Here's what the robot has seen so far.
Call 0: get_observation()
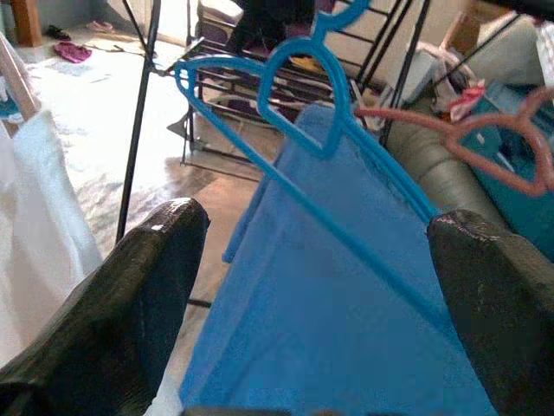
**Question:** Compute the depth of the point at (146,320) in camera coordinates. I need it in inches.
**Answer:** Around 2.6 inches.

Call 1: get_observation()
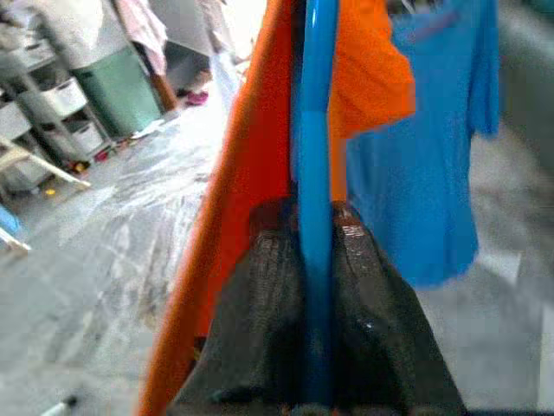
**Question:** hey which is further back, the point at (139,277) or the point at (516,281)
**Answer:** the point at (139,277)

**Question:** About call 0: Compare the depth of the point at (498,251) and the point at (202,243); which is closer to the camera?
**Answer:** Closer: the point at (498,251)

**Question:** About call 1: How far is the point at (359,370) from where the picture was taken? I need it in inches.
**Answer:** It's 2.3 inches away.

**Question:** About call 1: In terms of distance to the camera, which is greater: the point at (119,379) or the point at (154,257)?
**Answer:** It's the point at (154,257).

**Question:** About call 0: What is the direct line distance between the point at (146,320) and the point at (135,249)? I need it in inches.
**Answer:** I'd say 0.6 inches.

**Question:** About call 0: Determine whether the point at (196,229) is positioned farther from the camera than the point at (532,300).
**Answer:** Yes

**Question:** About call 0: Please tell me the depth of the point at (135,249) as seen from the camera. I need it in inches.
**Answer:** 2.8 inches or so.

